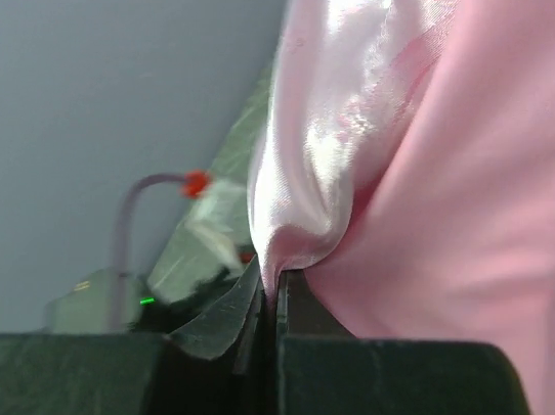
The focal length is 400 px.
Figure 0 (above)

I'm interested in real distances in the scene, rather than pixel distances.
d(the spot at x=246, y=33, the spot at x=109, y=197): 0.364 metres
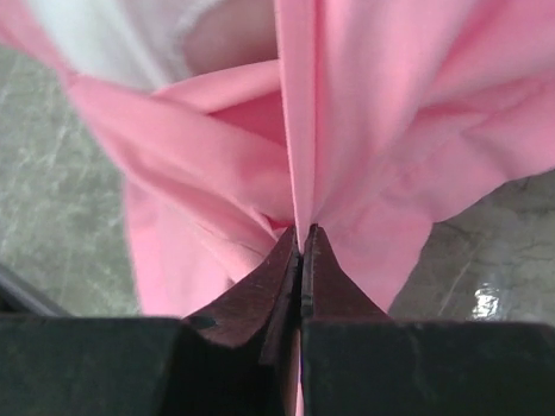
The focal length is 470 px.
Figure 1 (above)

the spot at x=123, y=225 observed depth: 0.383 metres
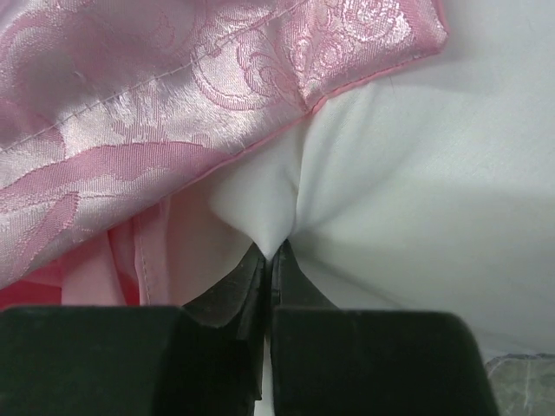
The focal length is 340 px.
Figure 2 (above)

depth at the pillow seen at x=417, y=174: 0.125 metres
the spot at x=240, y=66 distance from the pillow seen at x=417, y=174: 0.075 metres
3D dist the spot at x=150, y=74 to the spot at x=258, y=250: 0.079 metres
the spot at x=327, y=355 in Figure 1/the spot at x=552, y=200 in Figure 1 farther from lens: the spot at x=552, y=200 in Figure 1
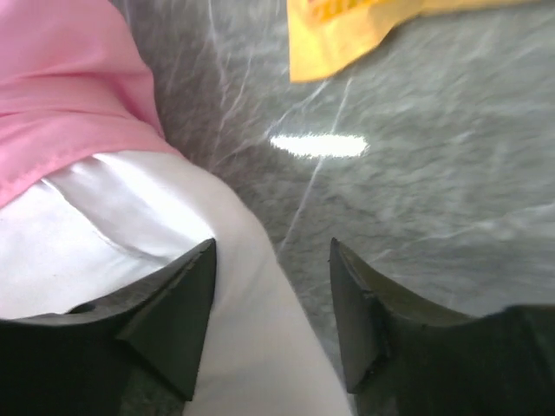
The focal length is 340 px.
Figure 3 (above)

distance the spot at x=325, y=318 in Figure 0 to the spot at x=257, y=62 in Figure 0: 0.701 metres
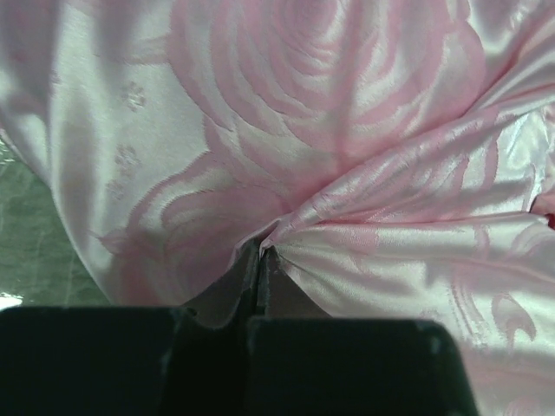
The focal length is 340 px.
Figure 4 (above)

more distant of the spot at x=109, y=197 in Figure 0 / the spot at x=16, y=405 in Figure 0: the spot at x=109, y=197 in Figure 0
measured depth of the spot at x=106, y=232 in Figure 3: 0.159 metres
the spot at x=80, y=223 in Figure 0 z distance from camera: 0.677 metres
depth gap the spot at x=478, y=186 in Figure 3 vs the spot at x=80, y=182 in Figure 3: 0.079 metres
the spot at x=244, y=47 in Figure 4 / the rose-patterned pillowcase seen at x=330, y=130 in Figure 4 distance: 0.062 metres
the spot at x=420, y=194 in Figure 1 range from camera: 0.187 metres
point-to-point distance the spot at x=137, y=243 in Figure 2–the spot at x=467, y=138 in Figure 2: 0.130 metres
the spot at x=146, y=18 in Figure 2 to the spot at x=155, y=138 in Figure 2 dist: 0.045 metres
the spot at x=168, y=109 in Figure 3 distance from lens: 0.357 metres
